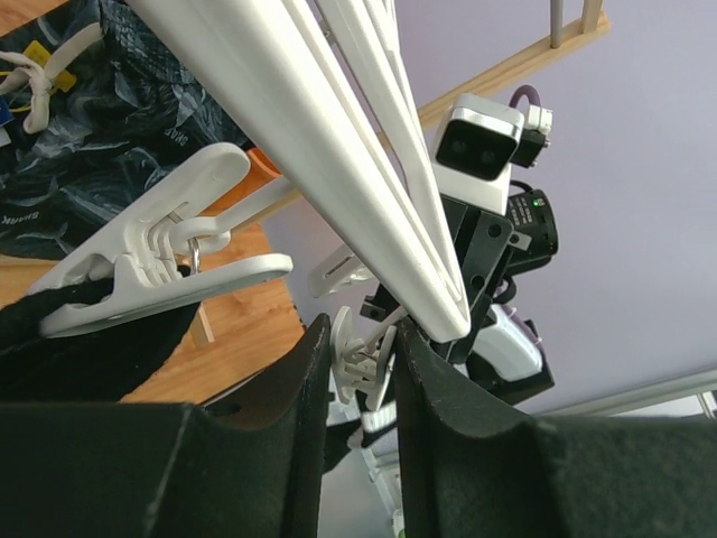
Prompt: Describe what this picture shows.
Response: Dark gripper fingers are at a white plastic part near a long white bar and a white clip with black fabric, with another robot arm on the right and dark plastic-wrapped material on a wooden surface at the upper left.

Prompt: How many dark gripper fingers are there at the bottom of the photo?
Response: There are two dark gripper fingers.

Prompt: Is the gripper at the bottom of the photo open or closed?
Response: Nearly closed, with a small gap

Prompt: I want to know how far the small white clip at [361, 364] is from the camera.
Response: 150 millimeters.

